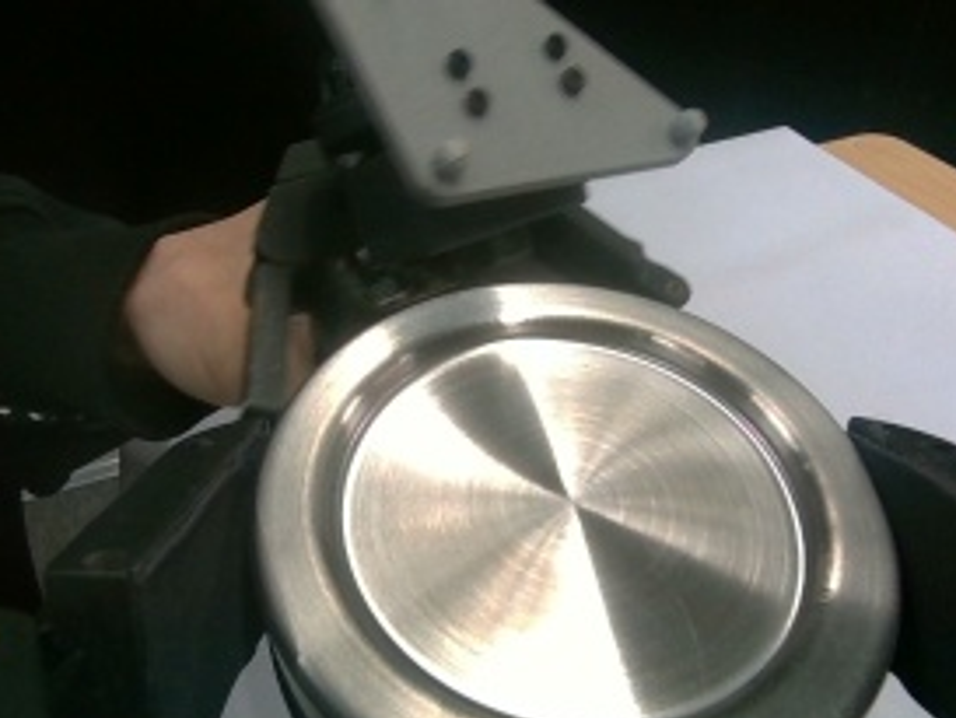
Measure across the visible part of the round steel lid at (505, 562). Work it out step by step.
Actual size ≈ 6.1 cm
Endpoints: (264, 562), (891, 562)
Size in the image = 891 − 264 = 627 px
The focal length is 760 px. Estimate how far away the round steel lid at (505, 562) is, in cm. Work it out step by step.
Distance = focal length × actual size / size in the image = 760 × 6.1 / 627 = 7.4 cm
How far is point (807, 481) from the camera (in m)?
0.08
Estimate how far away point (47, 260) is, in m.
0.23
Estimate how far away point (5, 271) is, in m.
0.23
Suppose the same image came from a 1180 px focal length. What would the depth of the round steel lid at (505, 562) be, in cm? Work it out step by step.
Distance = focal length × actual size / size in the image = 1180 × 6.1 / 627 = 11.5 cm
